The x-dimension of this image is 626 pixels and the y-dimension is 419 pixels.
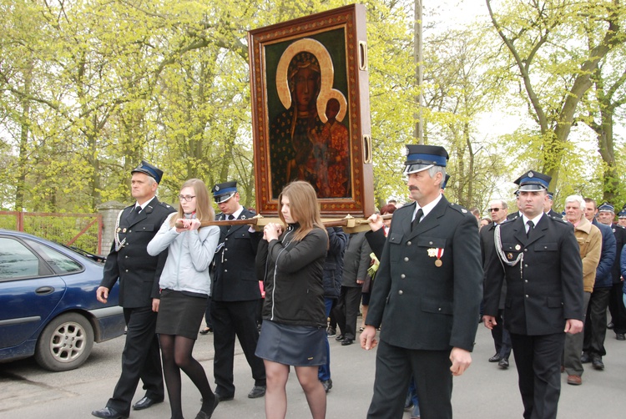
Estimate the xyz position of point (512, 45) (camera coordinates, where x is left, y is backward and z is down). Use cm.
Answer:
(-747, -2217, -615)

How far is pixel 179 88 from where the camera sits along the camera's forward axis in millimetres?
19203

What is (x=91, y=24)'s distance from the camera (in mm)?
17391

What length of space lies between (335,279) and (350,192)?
2.06 m

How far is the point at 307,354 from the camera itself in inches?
160

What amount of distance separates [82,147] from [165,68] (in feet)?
12.7

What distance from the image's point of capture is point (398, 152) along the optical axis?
1792 centimetres

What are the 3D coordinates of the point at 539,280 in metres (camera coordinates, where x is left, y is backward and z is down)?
(-1.84, -4.79, 0.57)

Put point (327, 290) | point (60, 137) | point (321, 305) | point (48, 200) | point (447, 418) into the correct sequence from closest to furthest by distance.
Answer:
point (447, 418), point (321, 305), point (327, 290), point (60, 137), point (48, 200)

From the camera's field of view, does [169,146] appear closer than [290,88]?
No

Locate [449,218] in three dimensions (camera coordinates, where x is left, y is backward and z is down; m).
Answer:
(-0.81, -3.52, 0.05)

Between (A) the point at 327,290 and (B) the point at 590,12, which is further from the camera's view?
(B) the point at 590,12

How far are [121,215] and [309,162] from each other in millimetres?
1851

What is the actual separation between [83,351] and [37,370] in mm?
527

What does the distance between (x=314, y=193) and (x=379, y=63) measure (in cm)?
1192

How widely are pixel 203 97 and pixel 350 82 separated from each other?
1508 centimetres

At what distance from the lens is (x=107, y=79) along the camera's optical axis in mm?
17484

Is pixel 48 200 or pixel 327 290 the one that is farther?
pixel 48 200

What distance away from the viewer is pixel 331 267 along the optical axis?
639cm

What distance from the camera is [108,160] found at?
74.5ft

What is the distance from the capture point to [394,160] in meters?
18.0

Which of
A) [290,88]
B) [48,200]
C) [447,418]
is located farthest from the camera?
[48,200]

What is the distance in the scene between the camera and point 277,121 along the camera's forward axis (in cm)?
515
